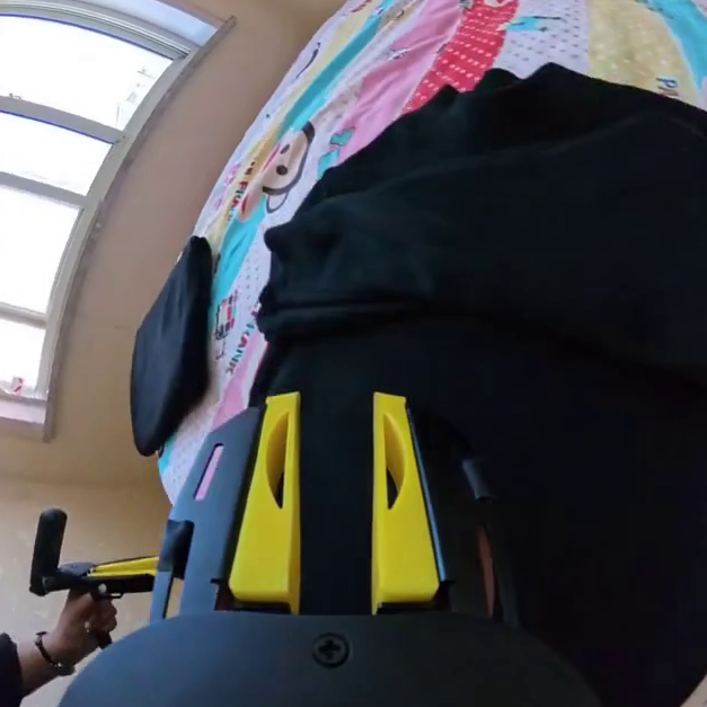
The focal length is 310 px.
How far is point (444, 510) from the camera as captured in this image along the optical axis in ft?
0.24

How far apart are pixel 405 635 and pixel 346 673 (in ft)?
0.04

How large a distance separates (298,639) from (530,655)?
43 mm

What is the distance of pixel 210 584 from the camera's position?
0.167 feet

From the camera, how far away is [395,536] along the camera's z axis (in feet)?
0.21

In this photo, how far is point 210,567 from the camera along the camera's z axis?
0.178ft

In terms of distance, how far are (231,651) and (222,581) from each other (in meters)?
0.02

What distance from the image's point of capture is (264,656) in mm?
34

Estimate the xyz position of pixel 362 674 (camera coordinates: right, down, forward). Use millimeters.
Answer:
(3, 50, 33)

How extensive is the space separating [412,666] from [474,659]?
0.44 inches

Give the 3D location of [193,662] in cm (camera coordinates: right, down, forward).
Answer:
(-2.6, 5.0, 3.1)

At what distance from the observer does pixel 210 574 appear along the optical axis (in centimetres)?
5.3

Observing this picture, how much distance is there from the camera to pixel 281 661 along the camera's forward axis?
0.112 ft

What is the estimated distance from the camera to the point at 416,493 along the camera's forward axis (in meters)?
0.08

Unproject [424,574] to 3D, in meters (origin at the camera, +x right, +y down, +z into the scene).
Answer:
(0.017, 0.047, 0.057)

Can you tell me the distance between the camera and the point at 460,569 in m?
0.06
